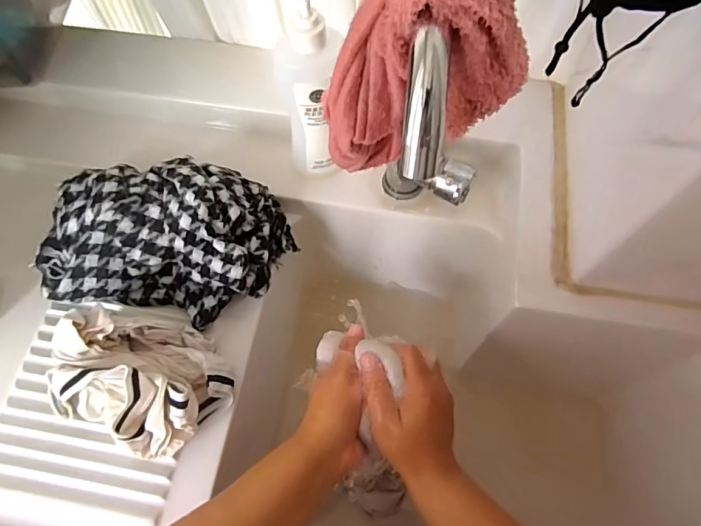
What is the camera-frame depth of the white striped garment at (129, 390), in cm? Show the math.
Edge pixels: (47, 381), (234, 381)
Physical size across the view ~ 17.0 cm
Size in the image = 234 - 47 = 187 px
Focal length ~ 480 px
Depth = focal length * physical size / size in the image = 480 * 17.0 / 187 = 43.6 cm
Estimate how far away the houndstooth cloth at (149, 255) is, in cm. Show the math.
Edge pixels: (57, 198), (299, 250)
Physical size across the view ~ 25.4 cm
Size in the image = sqrt((299 - 57)**2 + (250 - 198)**2) = 248 px
Depth = focal length * physical size / size in the image = 480 * 25.4 / 248 = 49.2 cm
